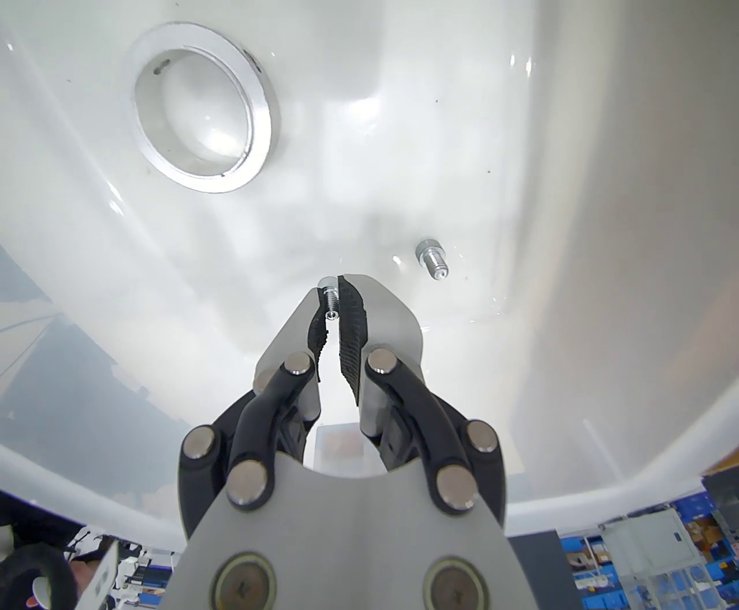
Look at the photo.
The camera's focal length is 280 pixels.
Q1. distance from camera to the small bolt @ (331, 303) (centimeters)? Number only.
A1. 12.6

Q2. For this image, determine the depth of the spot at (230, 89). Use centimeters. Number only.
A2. 9.3

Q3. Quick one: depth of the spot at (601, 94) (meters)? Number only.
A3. 0.086

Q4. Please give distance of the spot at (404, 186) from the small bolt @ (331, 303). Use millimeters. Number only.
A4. 59

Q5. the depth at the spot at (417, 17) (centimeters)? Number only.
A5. 7.9

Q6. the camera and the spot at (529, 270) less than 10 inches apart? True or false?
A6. True

